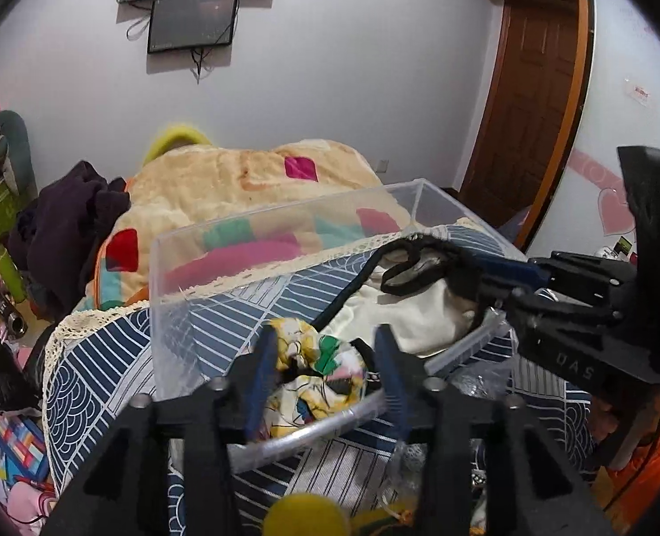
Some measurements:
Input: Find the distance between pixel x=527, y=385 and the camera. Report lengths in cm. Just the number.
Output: 17.6
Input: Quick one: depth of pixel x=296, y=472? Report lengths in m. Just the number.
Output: 0.130
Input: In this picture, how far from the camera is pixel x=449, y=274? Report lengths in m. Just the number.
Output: 0.170
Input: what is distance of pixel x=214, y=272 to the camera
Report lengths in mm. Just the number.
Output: 214
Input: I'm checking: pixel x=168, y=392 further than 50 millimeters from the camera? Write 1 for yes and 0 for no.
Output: 1
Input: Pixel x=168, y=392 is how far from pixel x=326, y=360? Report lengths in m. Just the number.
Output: 0.080
